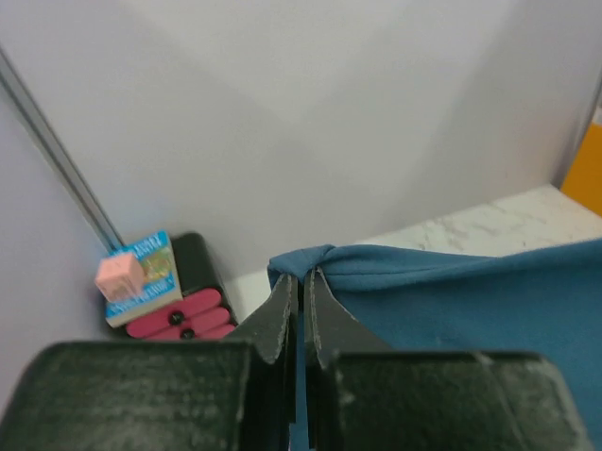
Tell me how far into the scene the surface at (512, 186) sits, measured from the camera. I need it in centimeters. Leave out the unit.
101.4
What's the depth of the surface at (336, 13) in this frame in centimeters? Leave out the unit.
66.2
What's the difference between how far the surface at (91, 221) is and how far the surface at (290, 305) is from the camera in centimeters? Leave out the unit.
65.0
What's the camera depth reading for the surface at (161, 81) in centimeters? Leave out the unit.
65.8
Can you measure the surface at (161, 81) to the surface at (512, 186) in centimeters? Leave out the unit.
92.1
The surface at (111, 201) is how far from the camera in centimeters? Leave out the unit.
76.7
